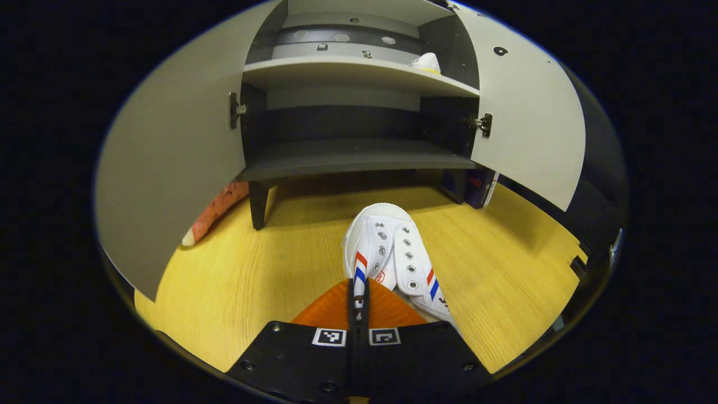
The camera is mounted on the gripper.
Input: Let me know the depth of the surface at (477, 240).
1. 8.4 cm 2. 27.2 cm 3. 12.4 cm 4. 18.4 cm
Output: 2
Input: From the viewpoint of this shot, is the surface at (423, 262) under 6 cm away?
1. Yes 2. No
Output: 2
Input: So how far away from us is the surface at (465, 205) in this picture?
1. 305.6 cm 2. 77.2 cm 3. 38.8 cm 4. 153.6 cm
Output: 3
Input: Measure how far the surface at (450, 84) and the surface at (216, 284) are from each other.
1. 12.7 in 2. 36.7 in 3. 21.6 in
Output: 3
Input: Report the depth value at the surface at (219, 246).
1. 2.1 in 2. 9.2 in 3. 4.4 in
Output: 2
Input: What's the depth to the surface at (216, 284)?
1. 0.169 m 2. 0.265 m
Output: 1
